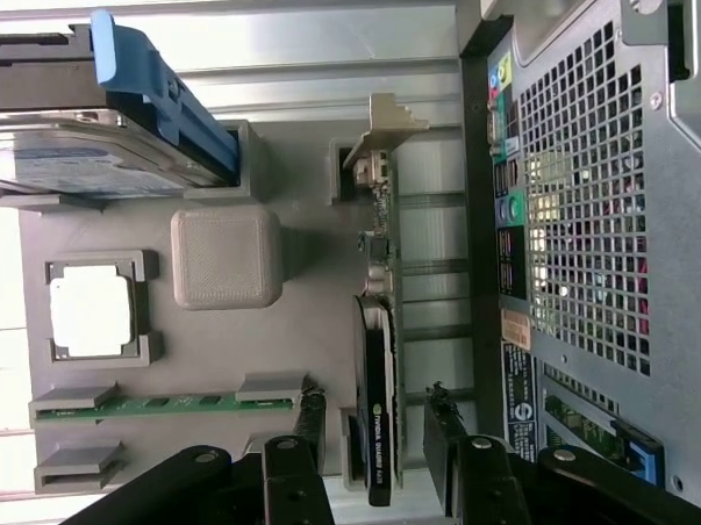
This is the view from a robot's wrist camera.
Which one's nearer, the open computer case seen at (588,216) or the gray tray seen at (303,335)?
the open computer case

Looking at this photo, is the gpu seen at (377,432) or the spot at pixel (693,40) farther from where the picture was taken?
the gpu seen at (377,432)

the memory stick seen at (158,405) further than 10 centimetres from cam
yes

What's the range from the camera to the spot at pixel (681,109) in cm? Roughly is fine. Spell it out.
twelve centimetres

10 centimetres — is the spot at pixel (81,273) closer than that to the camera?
no

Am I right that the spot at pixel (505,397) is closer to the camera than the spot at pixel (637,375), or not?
no

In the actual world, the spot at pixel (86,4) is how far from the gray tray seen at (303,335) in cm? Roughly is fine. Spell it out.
twenty-three centimetres

